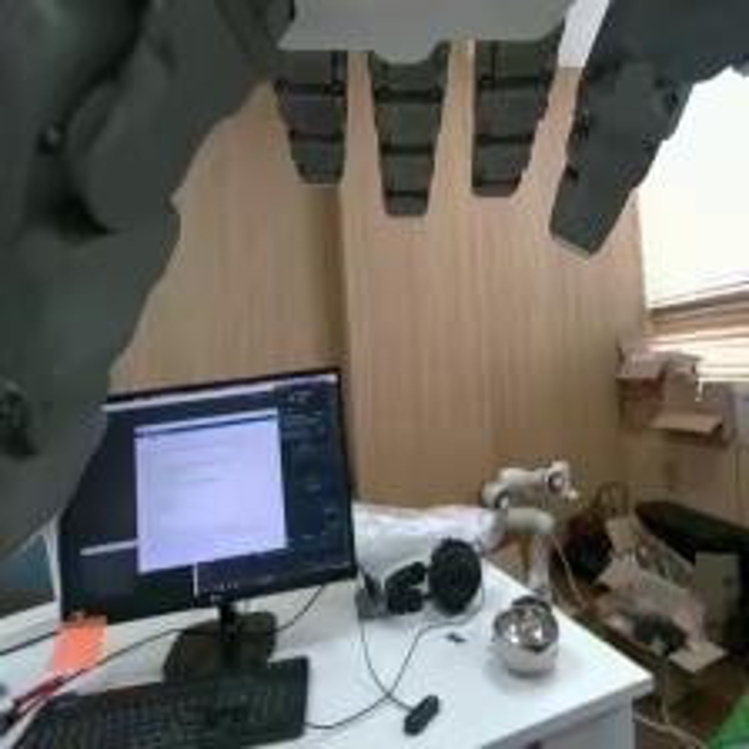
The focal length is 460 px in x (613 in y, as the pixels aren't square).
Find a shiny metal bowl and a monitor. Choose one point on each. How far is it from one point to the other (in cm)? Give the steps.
Shiny metal bowl: pixel (526, 636), depth ≈ 74.9 cm
Monitor: pixel (219, 496), depth ≈ 88.4 cm
Gap in the image plane ≈ 57.1 cm
Depth gap = 88.4 − 74.9 = 13.5 cm
Total distance = √(gap in the image plane² + depth gap²) = √(57.1² + 13.5²) = 58.7 cm
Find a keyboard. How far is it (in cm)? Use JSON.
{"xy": [265, 703], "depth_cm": 70.9}
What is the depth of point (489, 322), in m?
2.833
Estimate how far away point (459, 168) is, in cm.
276.3
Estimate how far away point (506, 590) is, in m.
1.004
